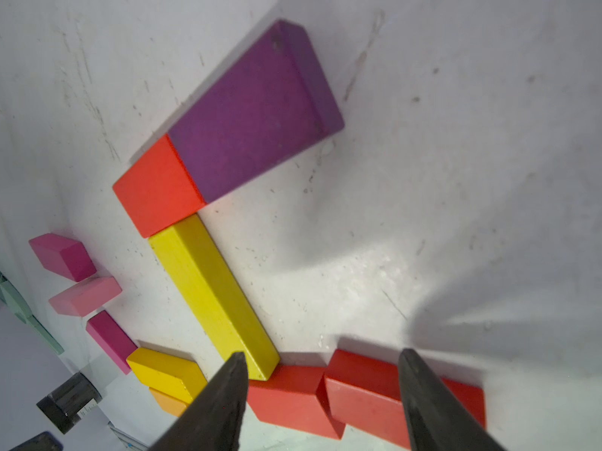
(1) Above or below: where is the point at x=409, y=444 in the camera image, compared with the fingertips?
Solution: The point at x=409, y=444 appears below the fingertips in the camera image.
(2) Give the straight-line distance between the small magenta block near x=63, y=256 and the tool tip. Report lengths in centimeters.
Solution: It's 23.0 cm.
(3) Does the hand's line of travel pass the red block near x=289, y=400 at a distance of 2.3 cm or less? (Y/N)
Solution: N
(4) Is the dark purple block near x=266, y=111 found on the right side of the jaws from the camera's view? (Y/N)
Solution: N
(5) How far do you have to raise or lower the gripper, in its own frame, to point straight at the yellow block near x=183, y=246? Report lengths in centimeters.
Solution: Jog 2.5 cm up.
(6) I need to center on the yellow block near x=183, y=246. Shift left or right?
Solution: My answer: left.
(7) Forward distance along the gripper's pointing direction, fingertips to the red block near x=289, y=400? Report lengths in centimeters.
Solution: The red block near x=289, y=400: 1.6 cm.
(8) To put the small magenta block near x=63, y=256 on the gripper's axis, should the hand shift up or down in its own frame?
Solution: Move down.
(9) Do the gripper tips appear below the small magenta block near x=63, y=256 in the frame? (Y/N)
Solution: Y.
